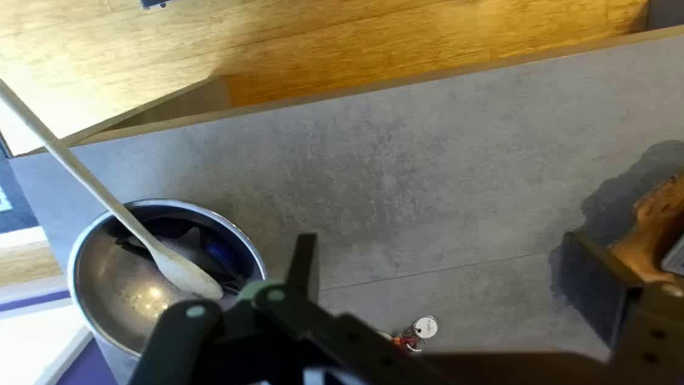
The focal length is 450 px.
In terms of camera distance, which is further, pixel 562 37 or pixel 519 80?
pixel 562 37

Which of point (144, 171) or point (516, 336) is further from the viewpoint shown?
point (516, 336)

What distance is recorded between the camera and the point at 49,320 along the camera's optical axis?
1202 millimetres

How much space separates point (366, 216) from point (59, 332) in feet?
3.281

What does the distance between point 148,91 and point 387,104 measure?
959mm

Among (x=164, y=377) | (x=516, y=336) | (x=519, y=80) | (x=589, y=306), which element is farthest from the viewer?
(x=516, y=336)

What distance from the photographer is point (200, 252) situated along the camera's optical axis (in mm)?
483

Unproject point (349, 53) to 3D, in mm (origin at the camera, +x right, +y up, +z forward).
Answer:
(21, 362, 1179)

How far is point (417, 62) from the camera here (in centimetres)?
118.9

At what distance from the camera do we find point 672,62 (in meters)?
0.447

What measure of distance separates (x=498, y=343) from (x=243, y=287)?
1.099 ft

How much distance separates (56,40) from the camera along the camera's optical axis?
3.858 feet

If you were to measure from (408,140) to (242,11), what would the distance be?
33.08 inches

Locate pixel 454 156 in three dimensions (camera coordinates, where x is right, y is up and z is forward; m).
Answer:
(0.122, 0.039, 0.484)

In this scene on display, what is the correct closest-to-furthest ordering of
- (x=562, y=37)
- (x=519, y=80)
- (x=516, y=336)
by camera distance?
1. (x=519, y=80)
2. (x=516, y=336)
3. (x=562, y=37)

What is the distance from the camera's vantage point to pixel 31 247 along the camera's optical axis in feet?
4.579

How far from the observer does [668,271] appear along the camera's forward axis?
52.0cm

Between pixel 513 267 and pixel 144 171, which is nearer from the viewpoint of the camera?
pixel 144 171

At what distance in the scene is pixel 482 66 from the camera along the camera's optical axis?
1.530 feet

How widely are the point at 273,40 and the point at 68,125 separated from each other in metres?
0.609

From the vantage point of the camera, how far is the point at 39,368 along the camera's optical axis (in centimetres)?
101.5

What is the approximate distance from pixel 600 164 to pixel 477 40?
30.51 inches

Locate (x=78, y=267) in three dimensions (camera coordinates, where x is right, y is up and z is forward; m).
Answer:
(-0.258, -0.074, 0.448)
